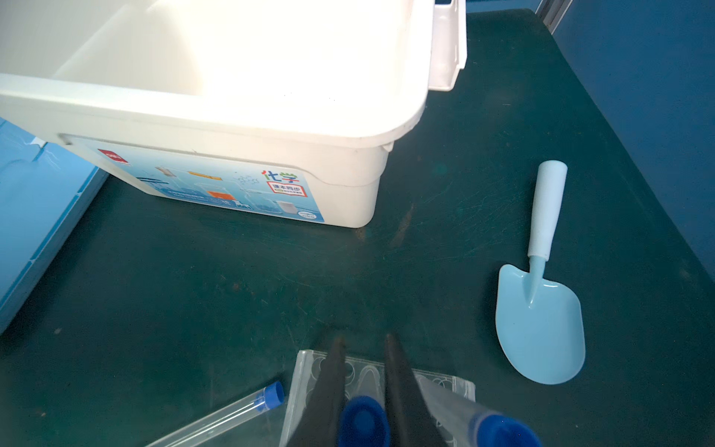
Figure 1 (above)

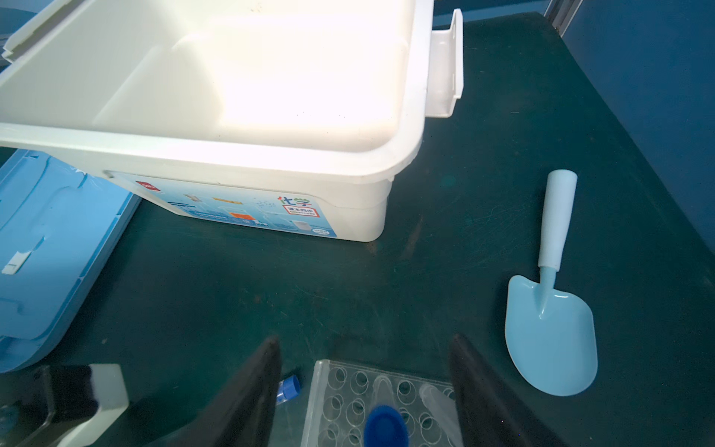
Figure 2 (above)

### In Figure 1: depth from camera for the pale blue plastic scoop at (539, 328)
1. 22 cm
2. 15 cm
1. 22 cm

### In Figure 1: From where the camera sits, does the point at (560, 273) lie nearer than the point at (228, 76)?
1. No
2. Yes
2. Yes

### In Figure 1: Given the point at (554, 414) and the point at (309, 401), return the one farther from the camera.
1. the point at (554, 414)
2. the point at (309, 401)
1. the point at (554, 414)

